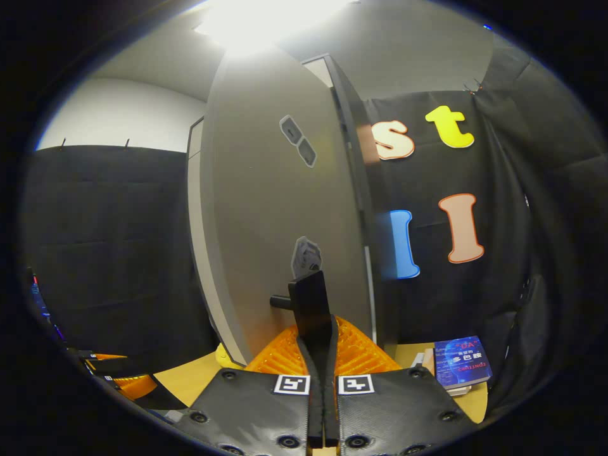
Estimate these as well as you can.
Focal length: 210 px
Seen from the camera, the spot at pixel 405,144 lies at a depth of 717 millimetres.
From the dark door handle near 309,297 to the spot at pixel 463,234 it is 794 millimetres.
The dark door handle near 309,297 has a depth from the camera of 121 millimetres.
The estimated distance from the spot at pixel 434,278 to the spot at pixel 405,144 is 645 millimetres.
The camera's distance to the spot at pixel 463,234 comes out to 621 millimetres.
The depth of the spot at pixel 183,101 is 1722 millimetres.
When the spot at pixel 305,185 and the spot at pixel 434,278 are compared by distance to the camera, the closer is the spot at pixel 305,185.
